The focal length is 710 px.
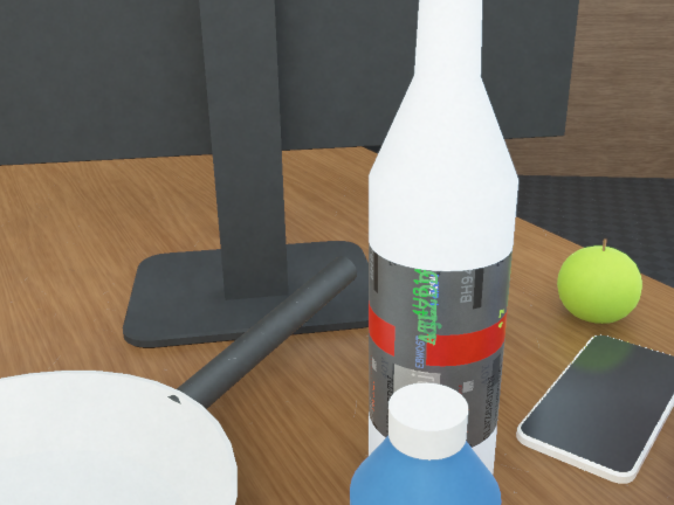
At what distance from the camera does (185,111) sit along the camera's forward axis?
1.901ft

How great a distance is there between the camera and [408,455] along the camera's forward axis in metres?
0.265

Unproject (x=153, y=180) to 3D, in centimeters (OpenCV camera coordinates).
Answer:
(-24.5, -9.7, 96.5)

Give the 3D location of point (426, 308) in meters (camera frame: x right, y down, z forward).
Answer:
(0.045, 0.028, 0.355)

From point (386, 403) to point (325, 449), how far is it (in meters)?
0.083

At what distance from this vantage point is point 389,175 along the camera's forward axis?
345 millimetres

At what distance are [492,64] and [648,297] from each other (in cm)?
25.2

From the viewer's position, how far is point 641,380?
50.2 centimetres

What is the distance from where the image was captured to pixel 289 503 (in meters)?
0.414

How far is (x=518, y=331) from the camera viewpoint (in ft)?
1.917

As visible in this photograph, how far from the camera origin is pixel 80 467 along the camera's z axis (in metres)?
0.441

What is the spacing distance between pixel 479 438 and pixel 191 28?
1.224 ft

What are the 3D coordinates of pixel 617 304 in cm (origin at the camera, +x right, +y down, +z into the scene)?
(22.3, 4.1, 56.1)

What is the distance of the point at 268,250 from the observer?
61.1 cm

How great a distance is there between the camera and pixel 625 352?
53.7 cm
